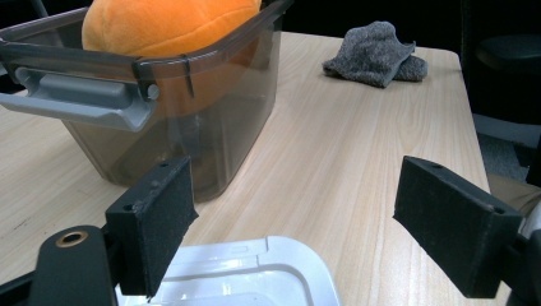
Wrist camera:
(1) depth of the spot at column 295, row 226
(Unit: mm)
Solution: 216
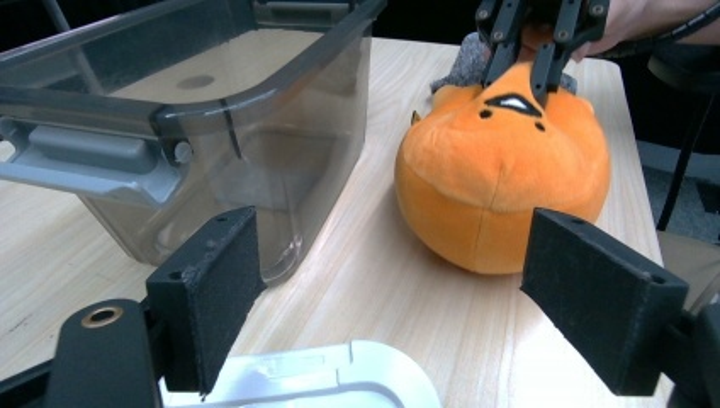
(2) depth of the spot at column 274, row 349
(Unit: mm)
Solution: 199
